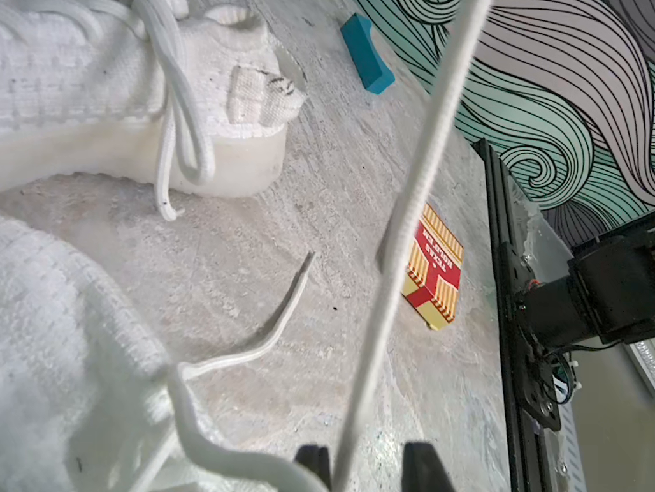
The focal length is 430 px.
Determine if the red-and-yellow box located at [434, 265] is positioned left of the end effector.
A: No B: Yes

A

Tell me the sideways distance I'd have to cover to line up with the small blue block. (Unit: millimeters)

Right 11 mm

What forward advance puts the fingertips level with the small blue block?
A: 662 mm B: 401 mm C: 243 mm

B

